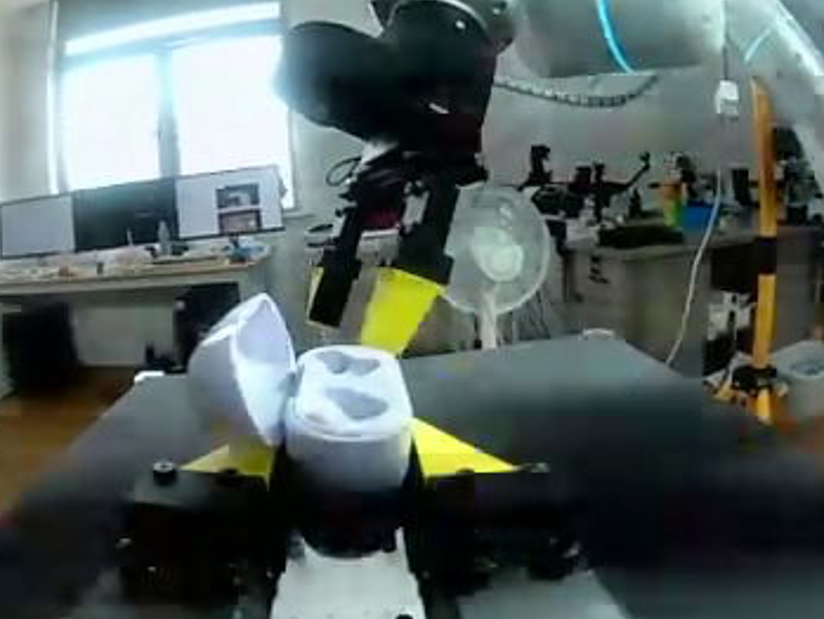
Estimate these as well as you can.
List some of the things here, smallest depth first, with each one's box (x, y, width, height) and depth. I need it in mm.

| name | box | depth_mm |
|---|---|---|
| white electric fan | [444, 184, 108, 163] | 1083 |
| computer monitor | [73, 177, 106, 73] | 2479 |
| computer monitor | [177, 165, 106, 76] | 2502 |

